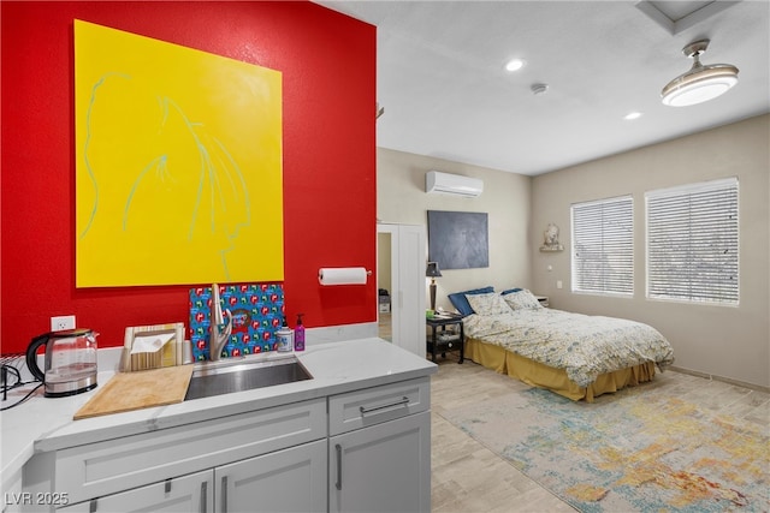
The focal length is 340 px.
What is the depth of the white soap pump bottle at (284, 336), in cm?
174.8
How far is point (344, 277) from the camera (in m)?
1.932
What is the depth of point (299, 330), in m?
1.799
